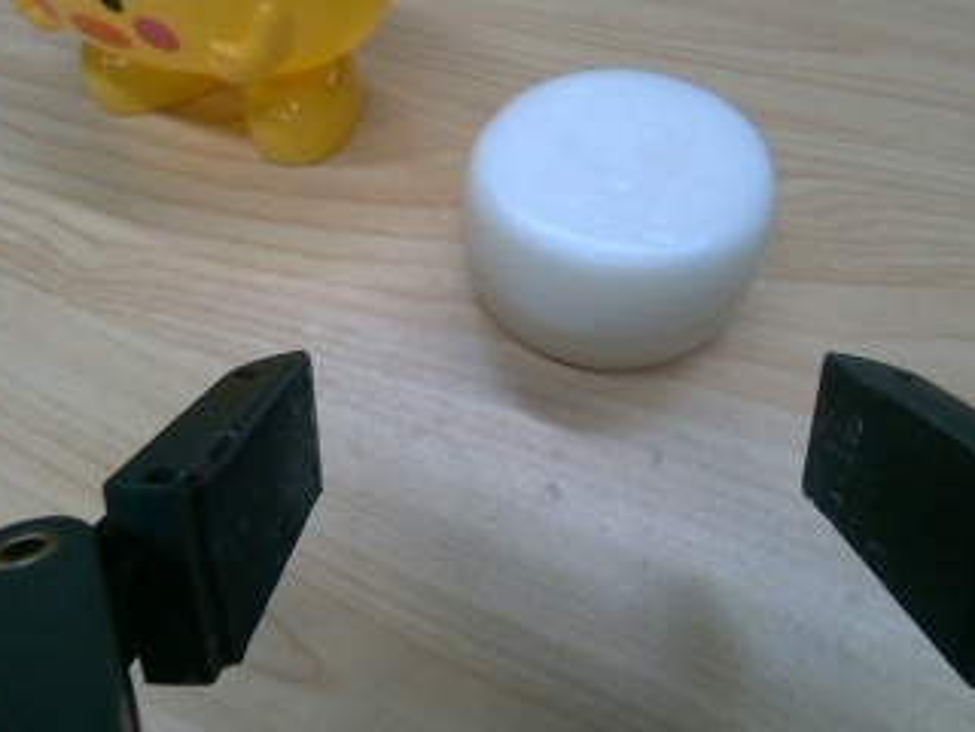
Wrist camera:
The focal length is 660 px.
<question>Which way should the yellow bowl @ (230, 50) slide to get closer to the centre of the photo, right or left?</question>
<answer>right</answer>
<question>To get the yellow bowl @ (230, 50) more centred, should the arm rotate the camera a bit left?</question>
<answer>yes</answer>
